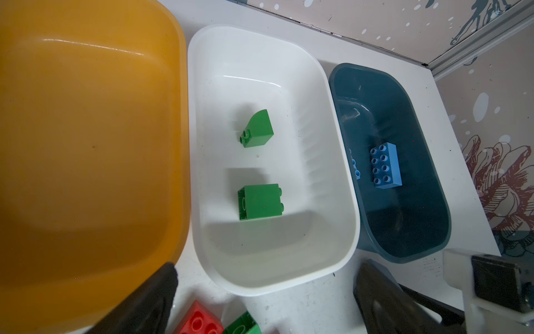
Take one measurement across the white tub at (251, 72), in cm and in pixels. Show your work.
Physical size ~ 24.6 cm
Edge pixels: (271, 36), (277, 290)
Size in pixels = sqrt((277 - 271)**2 + (290 - 36)**2) = 254 px
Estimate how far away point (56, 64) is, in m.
0.18
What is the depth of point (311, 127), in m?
0.26
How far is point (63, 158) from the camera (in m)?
0.17
